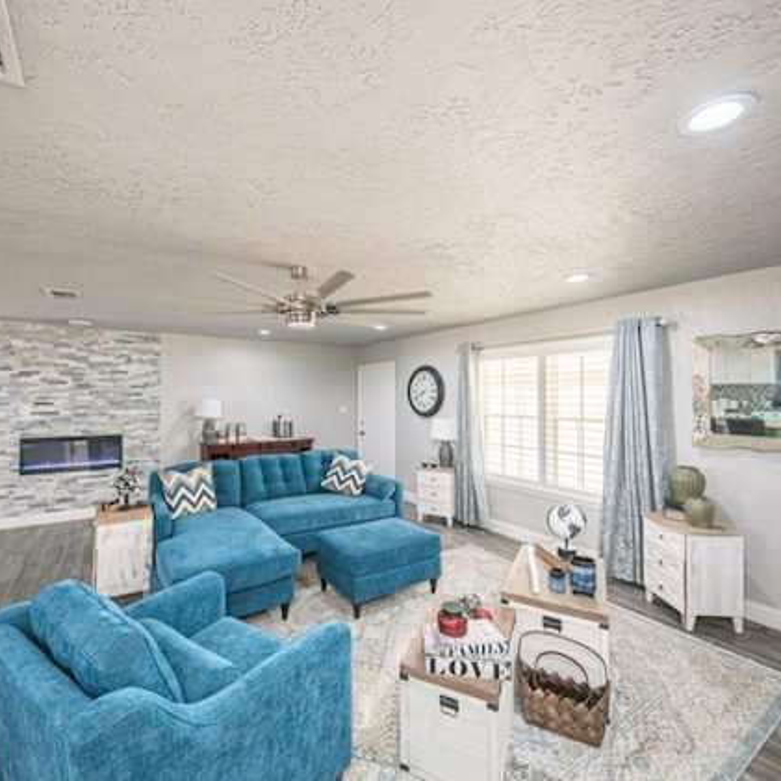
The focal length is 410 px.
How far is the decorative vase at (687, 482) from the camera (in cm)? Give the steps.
Edges: (681, 465), (681, 505)
True size ≈ 29.7 cm
Size in the image = 505 − 465 = 40 px
Distance from the camera = focal length × true size / size in the image = 410 × 29.7 / 40 = 304.4 cm
